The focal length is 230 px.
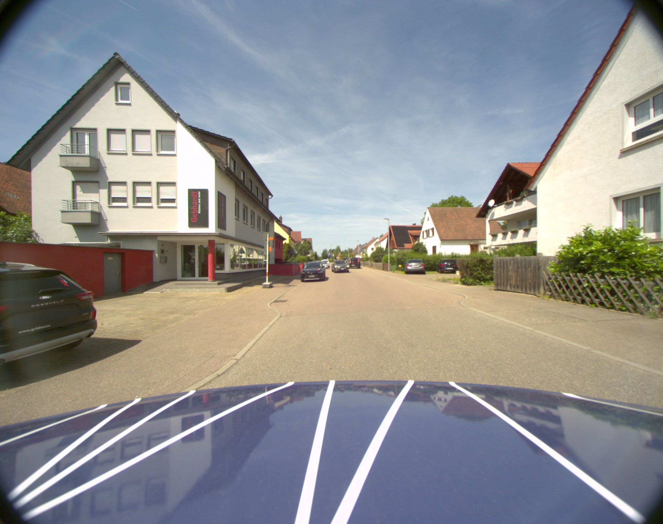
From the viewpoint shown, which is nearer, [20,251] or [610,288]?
[610,288]

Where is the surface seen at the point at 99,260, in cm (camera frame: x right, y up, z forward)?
(-980, 16, 977)

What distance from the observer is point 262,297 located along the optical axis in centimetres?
1094

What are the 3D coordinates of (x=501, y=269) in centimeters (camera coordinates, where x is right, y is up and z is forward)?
(679, -20, 935)

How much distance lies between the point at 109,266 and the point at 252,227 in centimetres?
1012

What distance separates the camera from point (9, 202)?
15045 mm

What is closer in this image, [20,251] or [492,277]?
[20,251]

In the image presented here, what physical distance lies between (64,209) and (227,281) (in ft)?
28.6

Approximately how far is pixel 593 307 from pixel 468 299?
3108 mm

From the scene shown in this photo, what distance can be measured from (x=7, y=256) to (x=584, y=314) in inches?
660

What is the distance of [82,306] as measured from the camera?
409 centimetres

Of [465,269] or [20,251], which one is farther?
[465,269]

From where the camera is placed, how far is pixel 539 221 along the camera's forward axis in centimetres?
970

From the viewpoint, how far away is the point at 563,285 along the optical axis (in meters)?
7.10

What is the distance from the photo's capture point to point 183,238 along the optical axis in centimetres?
1242

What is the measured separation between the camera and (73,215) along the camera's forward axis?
11673 mm

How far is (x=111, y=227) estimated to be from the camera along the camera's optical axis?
40.1ft

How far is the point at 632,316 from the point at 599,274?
1.19 metres

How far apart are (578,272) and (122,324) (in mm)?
13001

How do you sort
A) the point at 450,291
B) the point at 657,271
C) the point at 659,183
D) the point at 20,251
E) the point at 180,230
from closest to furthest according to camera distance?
the point at 657,271, the point at 659,183, the point at 20,251, the point at 450,291, the point at 180,230

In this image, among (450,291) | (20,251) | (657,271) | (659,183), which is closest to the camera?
(657,271)

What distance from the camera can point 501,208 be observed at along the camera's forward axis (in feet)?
75.0

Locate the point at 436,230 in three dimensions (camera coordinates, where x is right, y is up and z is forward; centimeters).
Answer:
(1465, 487, 3287)
